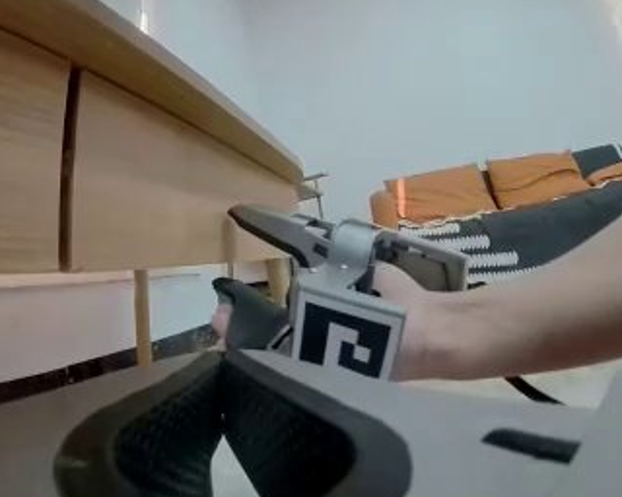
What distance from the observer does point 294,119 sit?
6.353 ft

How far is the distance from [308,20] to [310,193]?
4.751 feet

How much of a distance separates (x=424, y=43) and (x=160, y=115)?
224.2 centimetres

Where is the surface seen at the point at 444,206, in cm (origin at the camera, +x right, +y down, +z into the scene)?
(69.9, -20.1, 155.9)

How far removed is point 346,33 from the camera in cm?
187.2

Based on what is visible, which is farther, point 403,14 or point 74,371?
point 403,14

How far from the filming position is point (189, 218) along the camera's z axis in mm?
203

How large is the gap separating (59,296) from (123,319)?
21.1 cm

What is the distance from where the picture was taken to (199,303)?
1043mm

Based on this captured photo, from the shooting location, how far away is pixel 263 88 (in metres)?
1.971

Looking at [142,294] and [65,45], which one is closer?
[65,45]

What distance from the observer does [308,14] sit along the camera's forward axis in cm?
192.0

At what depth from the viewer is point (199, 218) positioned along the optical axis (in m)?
0.215

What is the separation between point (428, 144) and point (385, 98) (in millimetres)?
410

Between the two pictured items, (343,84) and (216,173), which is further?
(343,84)

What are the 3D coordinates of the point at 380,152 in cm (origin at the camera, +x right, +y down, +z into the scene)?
(45.3, -59.0, 185.0)

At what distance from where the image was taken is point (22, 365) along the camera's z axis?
39.6 cm

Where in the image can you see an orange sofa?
(490,193)
